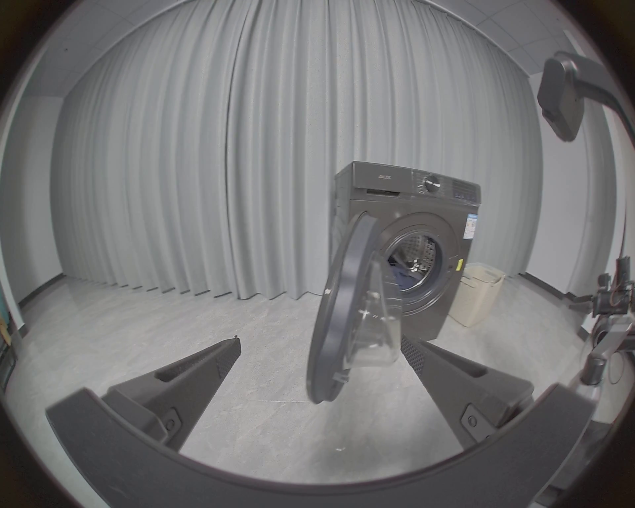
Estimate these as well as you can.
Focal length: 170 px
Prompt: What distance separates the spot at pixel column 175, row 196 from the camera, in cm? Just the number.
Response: 91.3

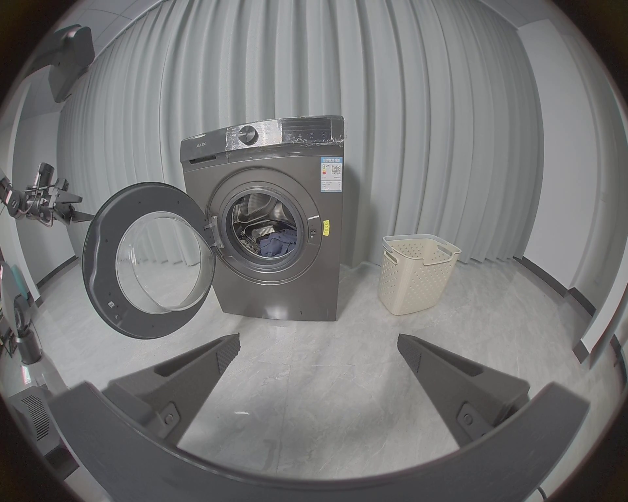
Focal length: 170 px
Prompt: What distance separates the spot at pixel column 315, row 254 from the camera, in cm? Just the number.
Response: 63.1

